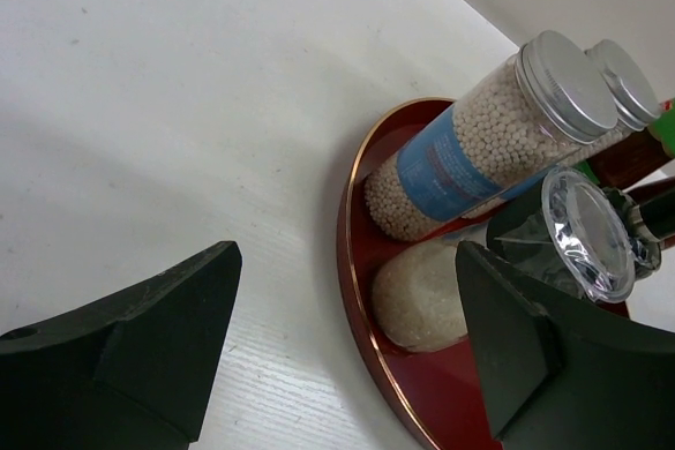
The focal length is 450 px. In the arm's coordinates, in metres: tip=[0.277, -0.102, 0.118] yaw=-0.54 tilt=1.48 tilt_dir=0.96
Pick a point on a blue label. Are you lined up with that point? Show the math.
Blue label: at (444, 186)
Where the gripper would land if lowered straight down: (226, 330)
Offset right in the image ~ 0.085 m
Offset up in the image ~ 0.078 m
Image right, in the arm's axes = (cos(yaw), sin(yaw)) = (cos(-0.54), sin(-0.54)) = (0.858, -0.514)
Image up, in the arm's axes = (-sin(yaw), cos(yaw)) = (0.514, 0.858)
Move = offset right * image right + offset up * image up = 0.085 * (0.858, -0.514) + 0.078 * (0.514, 0.858) = (0.113, 0.023) m
Target = tip + move = (0.277, -0.102) + (0.113, 0.023) = (0.390, -0.079) m
Length of the move = sqrt(0.113**2 + 0.023**2) = 0.115 m
Lined up (within 0.02 m)? 0.115 >= 0.02, so no
